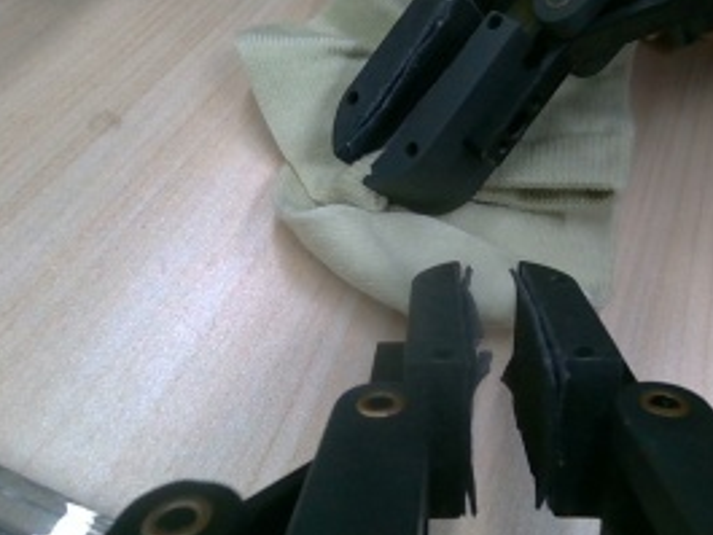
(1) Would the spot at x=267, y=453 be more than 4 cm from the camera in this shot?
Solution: yep
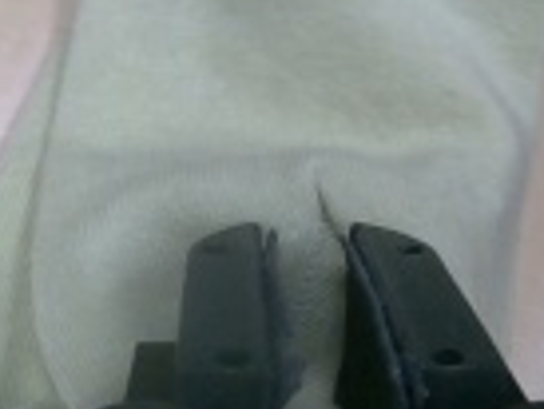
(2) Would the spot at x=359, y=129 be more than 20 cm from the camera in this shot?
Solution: nope
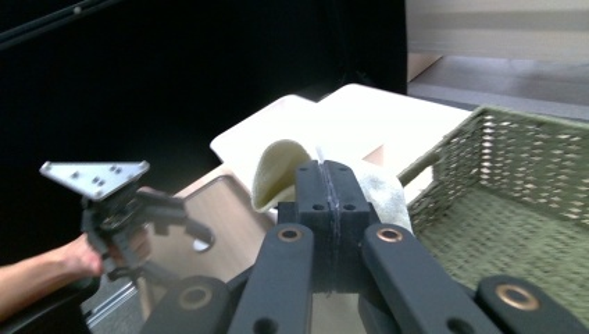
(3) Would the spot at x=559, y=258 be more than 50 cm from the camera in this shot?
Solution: nope
